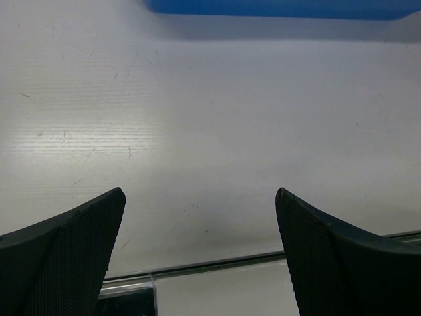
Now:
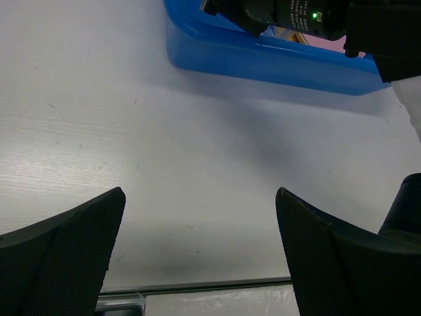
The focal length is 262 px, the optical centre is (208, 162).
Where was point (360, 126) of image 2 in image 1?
[399, 62]
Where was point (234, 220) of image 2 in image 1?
[244, 193]
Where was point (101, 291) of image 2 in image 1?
[112, 277]
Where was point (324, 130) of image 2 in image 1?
[351, 74]
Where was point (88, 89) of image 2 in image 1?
[60, 69]
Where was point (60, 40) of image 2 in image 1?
[17, 14]
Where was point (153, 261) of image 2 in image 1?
[159, 244]
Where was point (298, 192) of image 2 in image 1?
[318, 154]
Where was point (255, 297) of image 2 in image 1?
[273, 270]
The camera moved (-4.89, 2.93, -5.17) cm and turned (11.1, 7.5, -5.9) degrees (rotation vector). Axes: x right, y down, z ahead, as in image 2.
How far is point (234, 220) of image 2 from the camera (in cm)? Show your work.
In image 1: (244, 193)
Lens distortion: small
With the camera's turn undone = (244, 193) rotated by (-11.1, -7.5, 5.9) degrees = (204, 248)
Parallax in x = 204 - 234 = -30 px
Pixels from centre = 204 - 208 = -4 px
Depth = (focal length * move right - pixels from centre * move ahead) / parallax = (262 * (-4.89) - (-4) * (-5.17)) / (-30) = (-1281.18 - 20.68) / (-30) = -1301.86 / (-30) = 43.4 cm
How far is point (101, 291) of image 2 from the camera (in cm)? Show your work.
In image 1: (112, 277)
Lens distortion: small
With the camera's turn undone = (112, 277) rotated by (-11.1, -7.5, 5.9) degrees = (40, 340)
Parallax in x = 40 - 101 = -61 px
Pixels from centre = 40 - 208 = -168 px
Depth = (focal length * move right - pixels from centre * move ahead) / parallax = (262 * (-4.89) - (-168) * (-5.17)) / (-61) = (-1281.18 - 868.56) / (-61) = -2149.74 / (-61) = 35.2 cm
